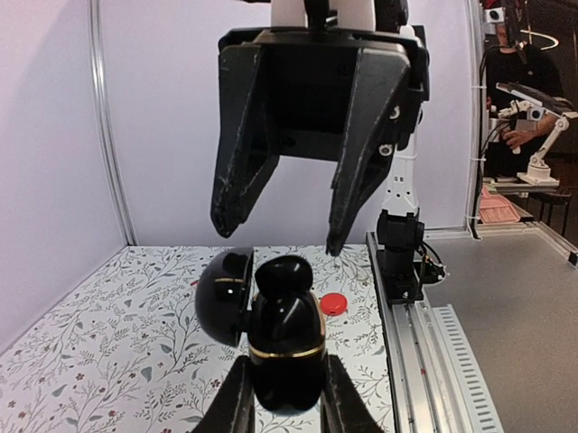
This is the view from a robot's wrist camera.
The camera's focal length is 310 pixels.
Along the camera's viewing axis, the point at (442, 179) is 28.5 in out.
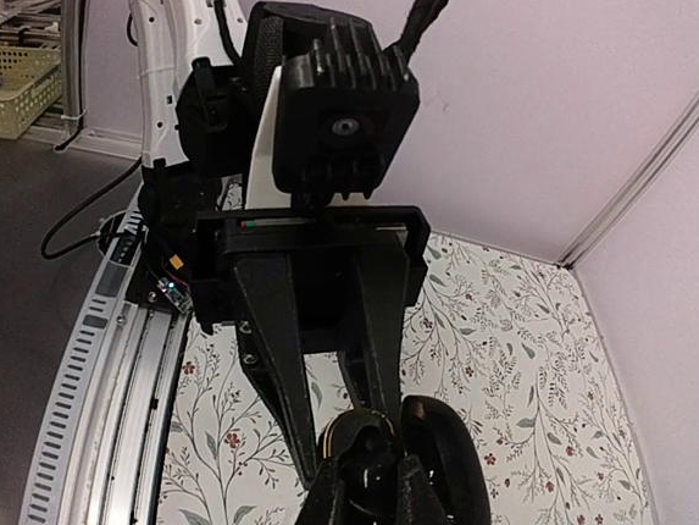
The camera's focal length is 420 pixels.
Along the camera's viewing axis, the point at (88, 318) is 16.1 in out.
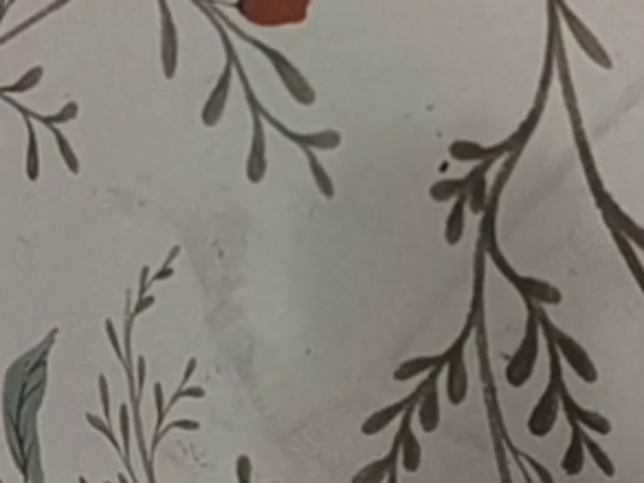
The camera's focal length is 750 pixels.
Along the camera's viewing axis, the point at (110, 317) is 4.5 in out.
